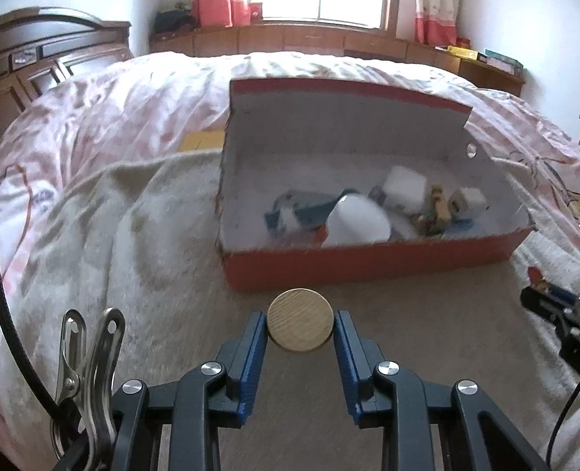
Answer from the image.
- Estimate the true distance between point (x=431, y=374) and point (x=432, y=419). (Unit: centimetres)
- Straight line: 10.7 cm.
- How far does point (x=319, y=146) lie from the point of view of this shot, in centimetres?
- Somewhere near 28.2 cm.
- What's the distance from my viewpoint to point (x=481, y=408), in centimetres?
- About 4.9 cm from the camera.
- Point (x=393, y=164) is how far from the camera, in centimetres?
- About 28.3 cm.
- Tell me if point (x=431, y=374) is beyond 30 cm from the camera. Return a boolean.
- false
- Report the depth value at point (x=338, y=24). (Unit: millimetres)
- Somewhere near 1927 mm.
